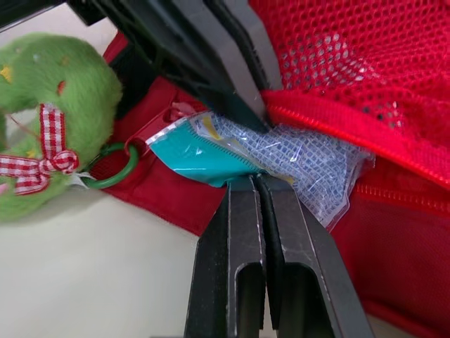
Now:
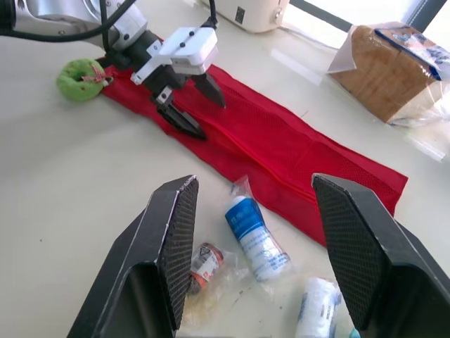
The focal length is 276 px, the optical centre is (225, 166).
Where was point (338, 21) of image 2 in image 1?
out of view
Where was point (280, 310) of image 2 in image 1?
out of view
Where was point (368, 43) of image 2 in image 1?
out of view
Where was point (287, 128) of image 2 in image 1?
out of view
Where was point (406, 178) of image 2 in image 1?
out of view
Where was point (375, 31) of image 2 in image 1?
out of view
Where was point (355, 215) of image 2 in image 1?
on the gripper
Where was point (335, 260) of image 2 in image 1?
on the gripper
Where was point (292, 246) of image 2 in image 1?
out of view
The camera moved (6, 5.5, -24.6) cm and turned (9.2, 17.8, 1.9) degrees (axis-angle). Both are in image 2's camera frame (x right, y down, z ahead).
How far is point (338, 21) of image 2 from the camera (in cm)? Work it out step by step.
In image 1: out of view, so can't triangulate
Depth: about 76.6 cm
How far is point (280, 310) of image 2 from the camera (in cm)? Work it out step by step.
In image 1: out of view, so can't triangulate
Depth: about 24.7 cm
